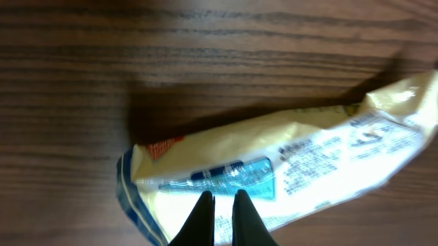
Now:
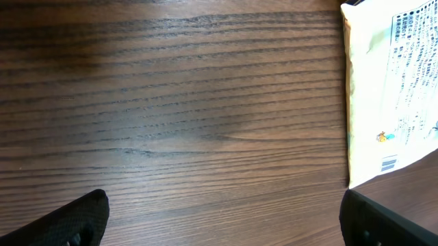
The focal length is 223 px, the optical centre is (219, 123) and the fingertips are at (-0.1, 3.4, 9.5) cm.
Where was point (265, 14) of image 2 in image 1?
[318, 54]
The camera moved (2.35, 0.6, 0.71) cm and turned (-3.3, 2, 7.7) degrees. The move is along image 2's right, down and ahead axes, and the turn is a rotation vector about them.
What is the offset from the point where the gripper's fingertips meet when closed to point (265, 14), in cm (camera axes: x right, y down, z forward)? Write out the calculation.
Same point in image 1: (318, 54)
Lens distortion: small
Corrected for the turn = (318, 54) rotated by (3.3, -2, -7.7) degrees = (300, 28)
Shift in x = 300 - 265 = 35 px
Pixels from centre = 300 - 219 = 81 px
Depth = (focal length × move right - pixels from centre × move ahead) / shift = (223 × 2.35 - 81 × 0.71) / 35 = (524.05 - 57.51) / 35 = 466.54 / 35 = 13.3 cm
Right of the camera = (x - centre x) × depth / focal length = (265 - 219) × 13.3 / 223 = 2.7 cm
Down from the camera = (y - centre y) × depth / focal length = (14 - 123) × 13.3 / 223 = -6.5 cm
Offset = (right, down, depth) - fingertips = (2.7, -6.5, 13.3) - (-0.1, 3.4, 9.5) = (2.8, -9.9, 3.8) cm
Between the fingers? no
